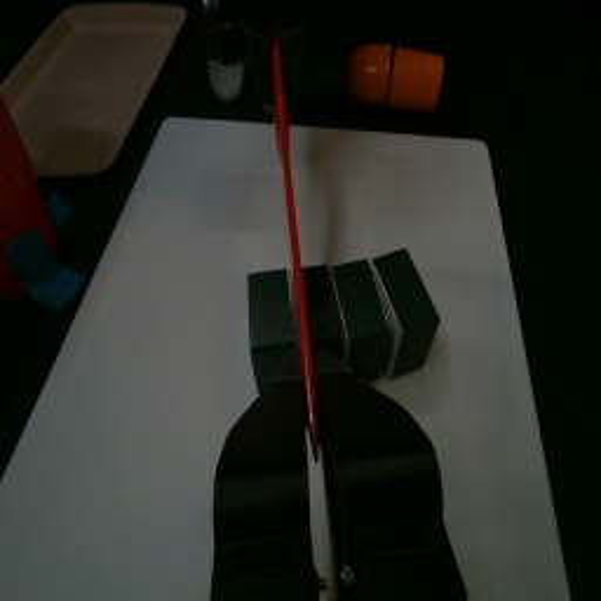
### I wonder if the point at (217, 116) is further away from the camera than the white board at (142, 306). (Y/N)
Y

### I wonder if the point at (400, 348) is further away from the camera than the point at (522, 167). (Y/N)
N

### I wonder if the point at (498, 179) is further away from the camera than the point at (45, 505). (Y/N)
Y

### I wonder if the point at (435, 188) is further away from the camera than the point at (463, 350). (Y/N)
Y

